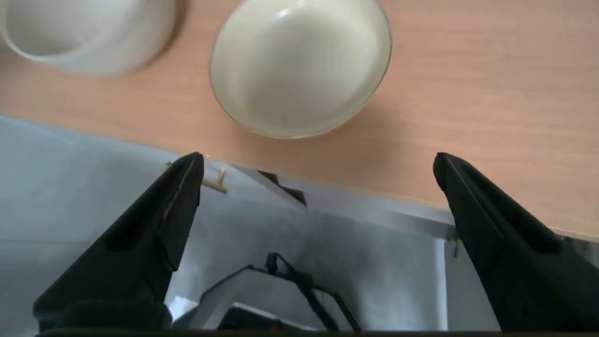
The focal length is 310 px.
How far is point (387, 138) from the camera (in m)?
0.245
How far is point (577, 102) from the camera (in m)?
0.223
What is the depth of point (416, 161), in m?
0.234
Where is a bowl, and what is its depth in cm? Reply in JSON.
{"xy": [302, 51], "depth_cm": 27.7}
